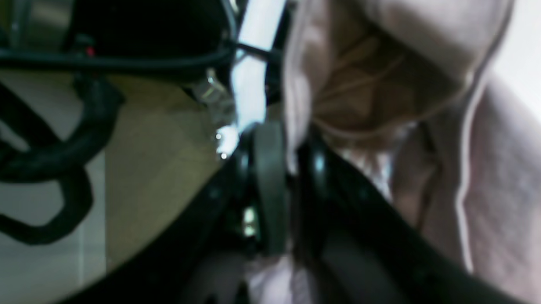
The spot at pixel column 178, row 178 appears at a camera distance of 48.9 in.
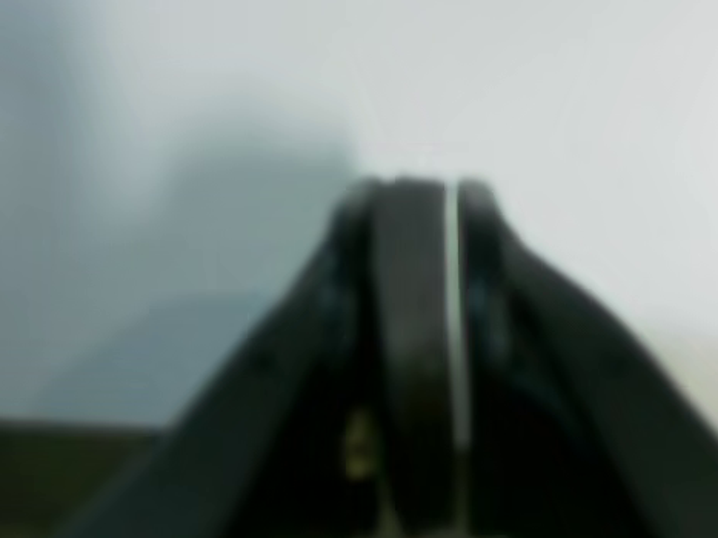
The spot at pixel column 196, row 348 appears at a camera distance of 6.5 in.
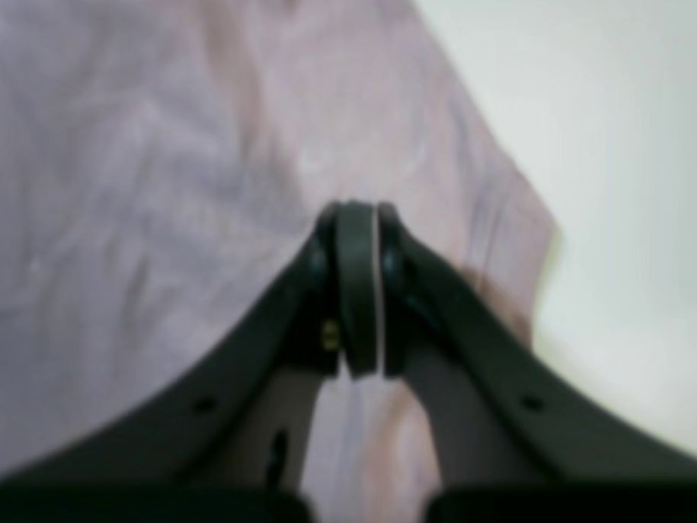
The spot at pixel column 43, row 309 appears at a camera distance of 6.2 in.
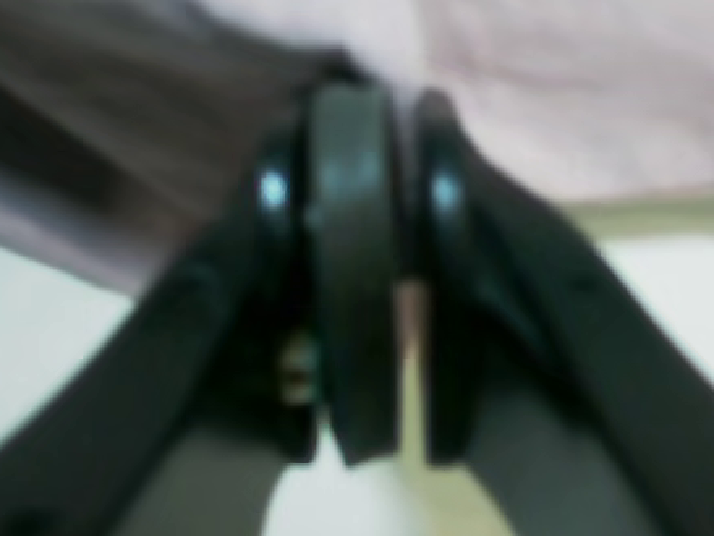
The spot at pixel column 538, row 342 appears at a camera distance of 3.1 in.
